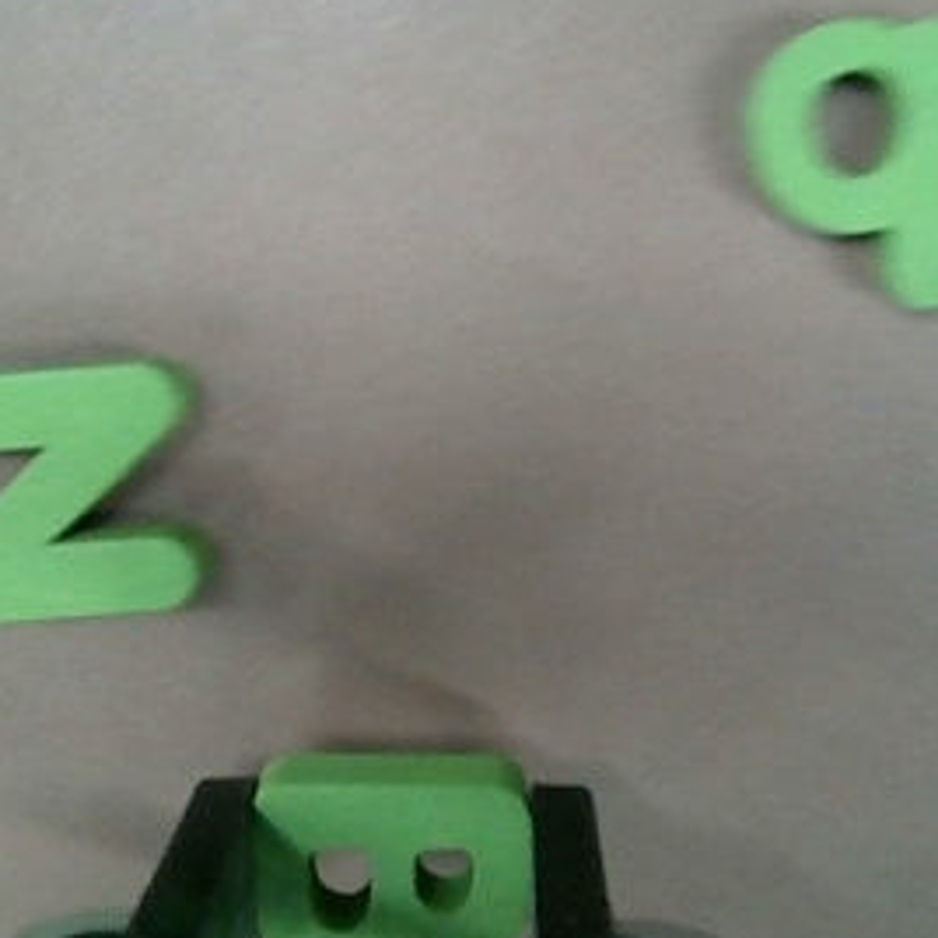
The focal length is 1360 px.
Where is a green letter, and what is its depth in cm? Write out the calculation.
Pixel: (12, 568)
Endpoints: (45, 373), (64, 617)
Span in the image = sqrt((64 - 45)^2 + (617 - 373)^2) = 245 px
True span: about 2.9 cm
Distance = focal length * true span / span in the image = 1360 * 2.9 / 245 = 16.1 cm
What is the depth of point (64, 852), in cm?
17.0
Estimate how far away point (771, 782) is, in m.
0.170
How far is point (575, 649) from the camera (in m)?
0.167
